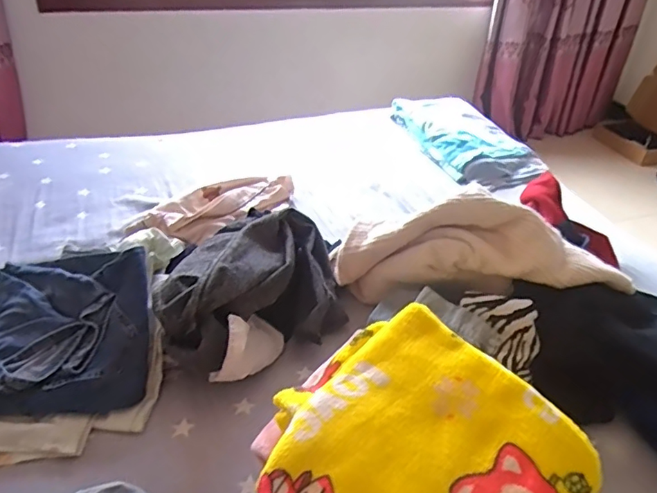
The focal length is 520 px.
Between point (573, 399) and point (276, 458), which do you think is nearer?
point (276, 458)

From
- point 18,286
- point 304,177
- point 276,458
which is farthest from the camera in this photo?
point 304,177

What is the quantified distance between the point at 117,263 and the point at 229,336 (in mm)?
243

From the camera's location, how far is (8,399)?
71.8cm

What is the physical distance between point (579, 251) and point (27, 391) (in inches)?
34.07

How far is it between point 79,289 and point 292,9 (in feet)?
6.98

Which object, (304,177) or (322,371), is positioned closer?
(322,371)

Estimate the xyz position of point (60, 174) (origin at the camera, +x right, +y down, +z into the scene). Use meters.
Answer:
(-0.651, -0.174, 1.256)

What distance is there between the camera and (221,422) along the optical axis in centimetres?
75.5

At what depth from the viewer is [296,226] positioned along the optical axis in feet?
3.13

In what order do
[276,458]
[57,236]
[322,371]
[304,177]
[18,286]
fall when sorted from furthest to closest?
[304,177]
[57,236]
[18,286]
[322,371]
[276,458]

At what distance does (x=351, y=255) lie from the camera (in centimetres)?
92.5

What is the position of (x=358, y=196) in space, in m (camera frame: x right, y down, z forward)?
(0.074, -0.125, 1.290)

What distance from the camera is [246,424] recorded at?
755 millimetres

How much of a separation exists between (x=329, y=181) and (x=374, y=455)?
0.88 m

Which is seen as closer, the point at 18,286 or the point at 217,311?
the point at 217,311

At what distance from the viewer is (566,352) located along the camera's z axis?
2.589 feet

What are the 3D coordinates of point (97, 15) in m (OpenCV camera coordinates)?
(-0.896, -0.895, 2.005)

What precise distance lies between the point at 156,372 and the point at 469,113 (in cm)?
135.0

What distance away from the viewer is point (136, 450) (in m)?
0.71

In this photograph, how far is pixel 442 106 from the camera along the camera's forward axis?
5.661 feet

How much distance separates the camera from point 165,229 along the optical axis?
108.1cm

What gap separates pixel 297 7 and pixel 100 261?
2111 mm
